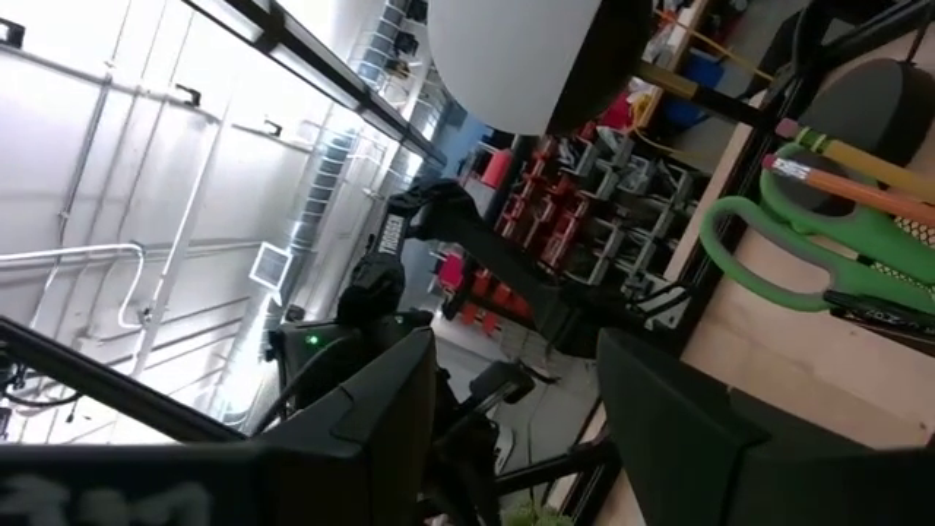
Question: distance camera the scissors near 783,221
A. 8.8 inches
B. 16.8 inches
Answer: A

Question: What's the camera depth reading for the pencil near 891,174?
A. 11.0 inches
B. 6.9 inches
C. 28.1 inches
D. 17.6 inches
Answer: B

Question: How far is the scissors near 783,221 displaced sideways from the gripper fingers?
A. right by 5.5 inches
B. left by 5.5 inches
Answer: A

Question: Give the lateral move that would center the gripper on the pencil near 891,174.
A. left by 5.8 inches
B. right by 5.8 inches
Answer: B

Question: Per the end effector's camera, does it need to go up or down to point at the pencil near 891,174?
A. down
B. up
Answer: B

